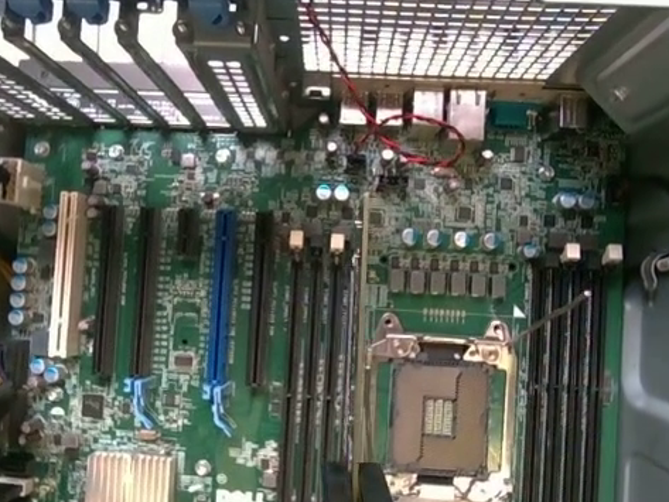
Q: In this picture, how far from the camera is the point at pixel column 572, row 402? (Unit: cm) No need to be exact. Use a full sentence.
A: The point at pixel column 572, row 402 appears at a camera distance of 28 centimeters.
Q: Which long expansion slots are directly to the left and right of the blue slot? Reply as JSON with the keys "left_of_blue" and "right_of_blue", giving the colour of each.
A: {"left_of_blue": "black", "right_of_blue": "black"}
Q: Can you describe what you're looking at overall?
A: I'm looking down into an open computer case with a green circuit board inside. The board has expansion slots on the left, memory slots in the middle and at the right, and a processor socket between the memory slots. A perforated metal panel runs along the top, with a thin red wire looping down from it.
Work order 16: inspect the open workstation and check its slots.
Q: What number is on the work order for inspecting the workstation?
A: The work order number is 16.
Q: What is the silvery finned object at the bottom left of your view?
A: A heatsink
